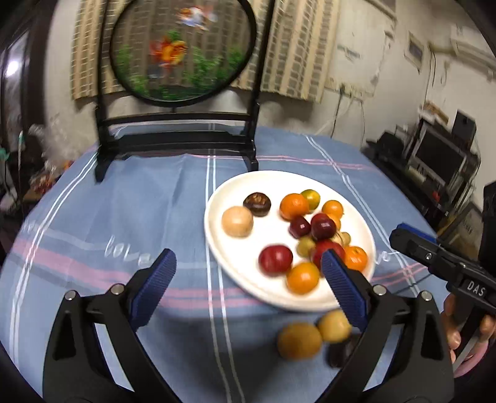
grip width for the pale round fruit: 0.042 m
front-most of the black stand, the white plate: The white plate
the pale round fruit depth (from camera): 0.242 m
